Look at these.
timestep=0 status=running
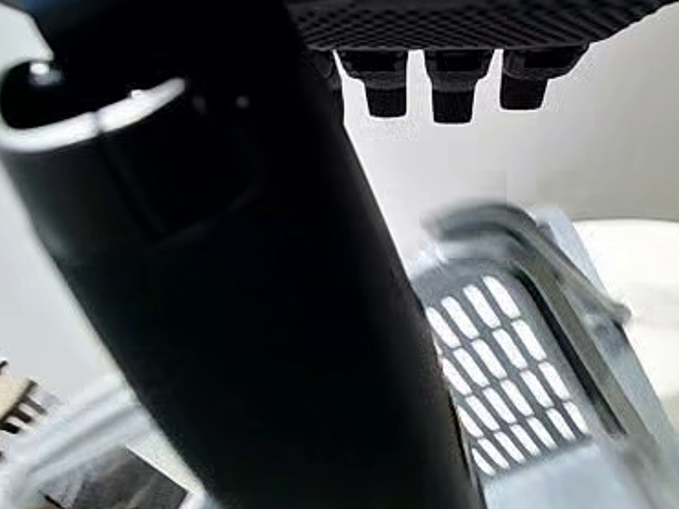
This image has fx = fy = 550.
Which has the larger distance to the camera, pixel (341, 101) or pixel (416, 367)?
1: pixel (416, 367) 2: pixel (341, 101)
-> 2: pixel (341, 101)
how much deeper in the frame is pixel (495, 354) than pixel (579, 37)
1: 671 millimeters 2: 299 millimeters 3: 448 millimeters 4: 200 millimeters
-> 2: 299 millimeters
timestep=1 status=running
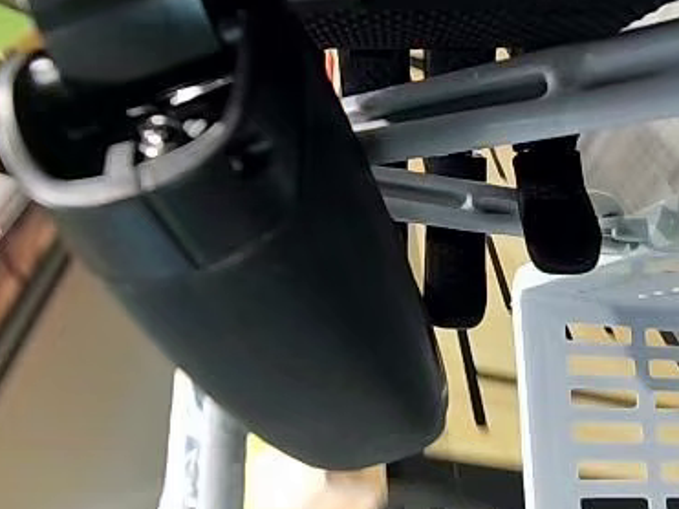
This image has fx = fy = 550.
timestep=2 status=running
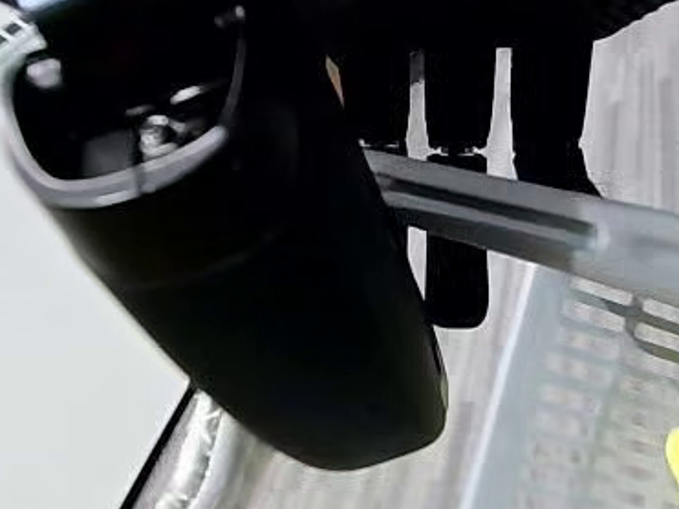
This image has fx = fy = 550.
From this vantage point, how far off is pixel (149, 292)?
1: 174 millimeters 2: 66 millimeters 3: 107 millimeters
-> 2: 66 millimeters
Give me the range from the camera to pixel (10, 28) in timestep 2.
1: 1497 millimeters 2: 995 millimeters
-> 1: 1497 millimeters
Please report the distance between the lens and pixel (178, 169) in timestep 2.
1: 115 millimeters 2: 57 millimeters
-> 2: 57 millimeters
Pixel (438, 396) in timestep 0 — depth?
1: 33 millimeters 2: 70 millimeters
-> 2: 70 millimeters
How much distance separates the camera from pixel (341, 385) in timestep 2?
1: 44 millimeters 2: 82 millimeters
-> 2: 82 millimeters
